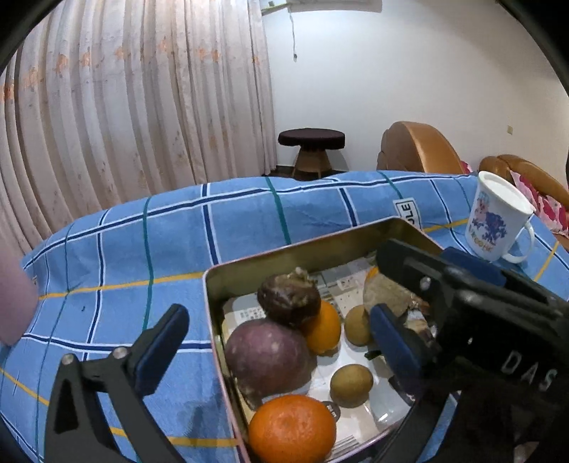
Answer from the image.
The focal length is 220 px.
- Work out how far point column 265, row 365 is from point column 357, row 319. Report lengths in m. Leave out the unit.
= 0.077
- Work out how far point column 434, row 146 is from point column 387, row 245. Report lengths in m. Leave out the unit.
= 1.204
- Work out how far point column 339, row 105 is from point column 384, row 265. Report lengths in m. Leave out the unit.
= 2.360
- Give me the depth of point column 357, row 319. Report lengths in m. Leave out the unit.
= 0.142
